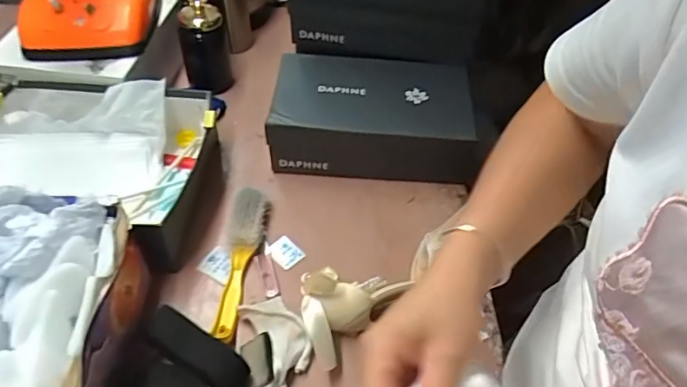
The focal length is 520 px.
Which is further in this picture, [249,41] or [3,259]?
[249,41]

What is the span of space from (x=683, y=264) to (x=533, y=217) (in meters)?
0.185

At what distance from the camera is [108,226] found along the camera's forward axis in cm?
54.3

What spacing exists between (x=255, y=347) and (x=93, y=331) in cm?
18.0

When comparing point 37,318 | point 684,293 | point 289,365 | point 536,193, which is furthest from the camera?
point 289,365

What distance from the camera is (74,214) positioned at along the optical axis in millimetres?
527

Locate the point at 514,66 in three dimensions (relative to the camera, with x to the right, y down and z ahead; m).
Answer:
(0.351, -0.261, 1.064)

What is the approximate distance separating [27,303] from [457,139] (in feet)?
1.767

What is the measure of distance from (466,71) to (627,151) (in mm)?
556

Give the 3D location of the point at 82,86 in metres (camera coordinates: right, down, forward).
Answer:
(-0.384, -0.158, 0.771)

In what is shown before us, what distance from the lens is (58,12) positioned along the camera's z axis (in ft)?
2.471

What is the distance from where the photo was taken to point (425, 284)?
1.112ft

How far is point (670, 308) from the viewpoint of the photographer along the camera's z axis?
233 mm

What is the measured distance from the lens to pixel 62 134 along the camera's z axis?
73.3cm

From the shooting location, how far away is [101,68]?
0.771m

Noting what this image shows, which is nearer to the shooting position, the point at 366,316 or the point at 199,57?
the point at 366,316

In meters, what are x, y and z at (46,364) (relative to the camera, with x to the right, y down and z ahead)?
(-0.262, 0.152, 0.467)

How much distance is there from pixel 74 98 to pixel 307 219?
0.391 m

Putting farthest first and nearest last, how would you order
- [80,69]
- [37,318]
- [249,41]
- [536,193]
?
1. [249,41]
2. [80,69]
3. [37,318]
4. [536,193]

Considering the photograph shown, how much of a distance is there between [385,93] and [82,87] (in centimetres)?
44.7

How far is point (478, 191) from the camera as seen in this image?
15.75 inches

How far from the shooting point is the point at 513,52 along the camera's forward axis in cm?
103.1

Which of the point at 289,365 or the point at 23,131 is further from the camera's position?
the point at 23,131
